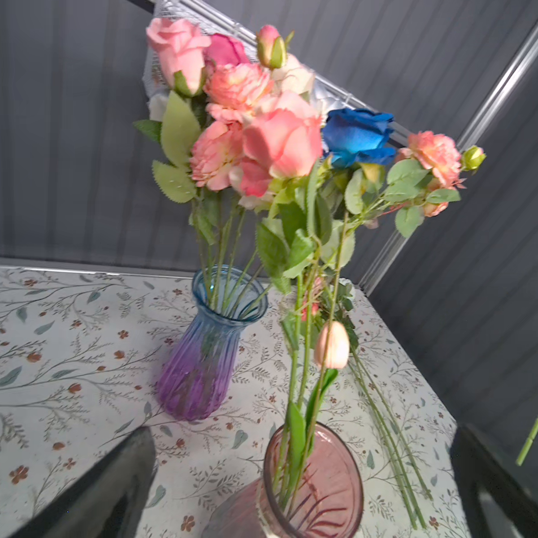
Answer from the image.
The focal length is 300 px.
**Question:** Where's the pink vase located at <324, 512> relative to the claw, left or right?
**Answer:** Right

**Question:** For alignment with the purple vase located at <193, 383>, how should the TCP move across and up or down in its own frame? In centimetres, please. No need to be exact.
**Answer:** 15 centimetres left / 23 centimetres down

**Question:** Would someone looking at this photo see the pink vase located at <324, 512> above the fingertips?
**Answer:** No

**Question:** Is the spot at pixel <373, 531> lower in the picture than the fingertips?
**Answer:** Yes

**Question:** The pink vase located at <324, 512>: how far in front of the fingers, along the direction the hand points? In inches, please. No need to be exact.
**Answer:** About 4 inches

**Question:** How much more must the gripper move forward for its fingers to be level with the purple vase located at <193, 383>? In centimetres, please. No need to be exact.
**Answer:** About 25 centimetres

